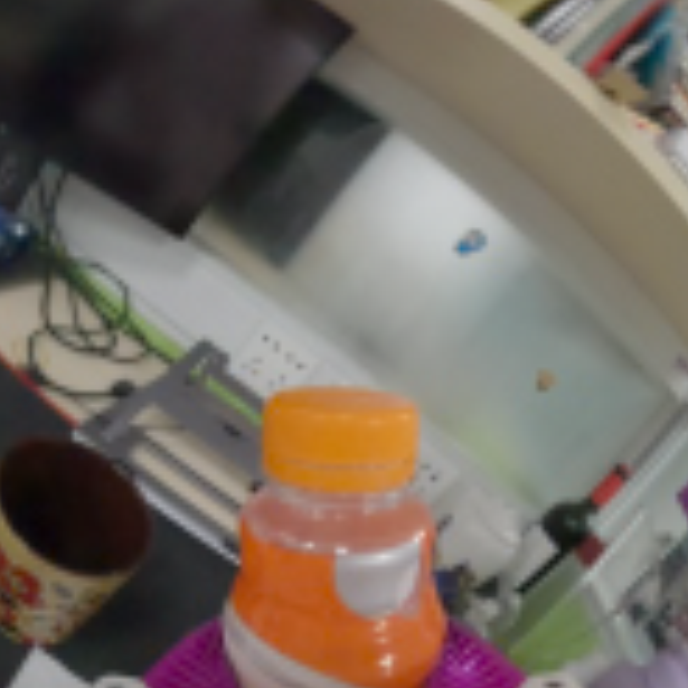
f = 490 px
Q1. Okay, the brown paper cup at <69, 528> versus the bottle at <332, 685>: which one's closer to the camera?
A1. The bottle.

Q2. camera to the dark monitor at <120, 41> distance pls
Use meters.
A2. 0.423 m.

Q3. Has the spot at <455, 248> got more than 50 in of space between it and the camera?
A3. No.

